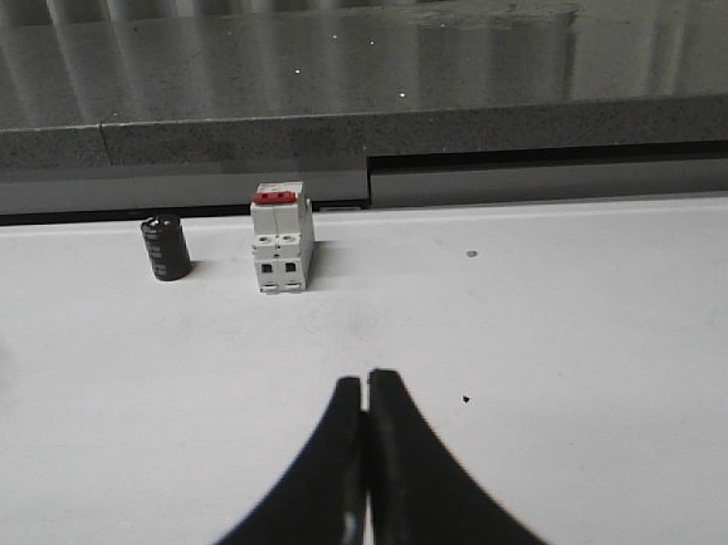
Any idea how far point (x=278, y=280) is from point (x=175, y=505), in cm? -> 19.2
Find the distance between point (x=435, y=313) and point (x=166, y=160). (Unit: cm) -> 28.7
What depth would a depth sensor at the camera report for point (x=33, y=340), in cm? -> 43.6
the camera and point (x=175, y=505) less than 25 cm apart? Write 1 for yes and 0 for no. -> 0
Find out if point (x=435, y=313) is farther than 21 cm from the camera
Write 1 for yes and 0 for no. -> 1
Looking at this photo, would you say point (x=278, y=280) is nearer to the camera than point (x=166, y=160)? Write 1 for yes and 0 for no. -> 1
